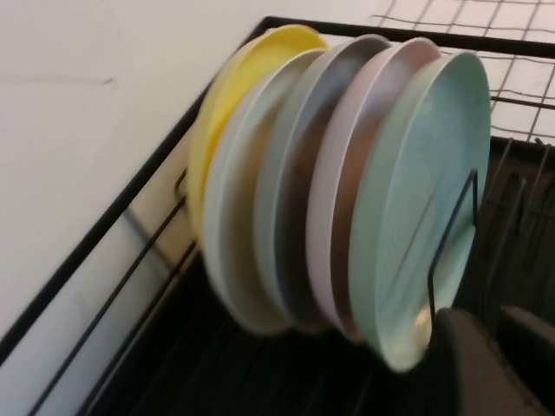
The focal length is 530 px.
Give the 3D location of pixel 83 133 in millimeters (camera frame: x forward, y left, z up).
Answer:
(382, 141, 57)

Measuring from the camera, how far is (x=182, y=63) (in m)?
0.463

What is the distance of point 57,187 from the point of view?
36.9 centimetres

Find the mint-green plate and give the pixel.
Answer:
(416, 199)

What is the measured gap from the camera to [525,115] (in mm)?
502

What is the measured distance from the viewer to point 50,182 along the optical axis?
0.363 m

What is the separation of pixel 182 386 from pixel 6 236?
0.179m

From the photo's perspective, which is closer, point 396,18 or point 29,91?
point 29,91

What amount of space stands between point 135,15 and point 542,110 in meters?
0.373

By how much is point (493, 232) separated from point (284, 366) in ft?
0.649

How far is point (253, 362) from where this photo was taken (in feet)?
1.369

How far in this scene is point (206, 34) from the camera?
0.485 metres

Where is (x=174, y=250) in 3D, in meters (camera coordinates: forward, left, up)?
(0.492, 0.098, -0.034)

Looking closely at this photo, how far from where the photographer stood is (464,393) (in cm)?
7.9

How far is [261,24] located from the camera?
0.550m

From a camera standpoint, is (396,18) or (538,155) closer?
(538,155)

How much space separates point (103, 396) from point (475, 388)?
1.353ft

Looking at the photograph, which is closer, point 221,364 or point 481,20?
point 221,364
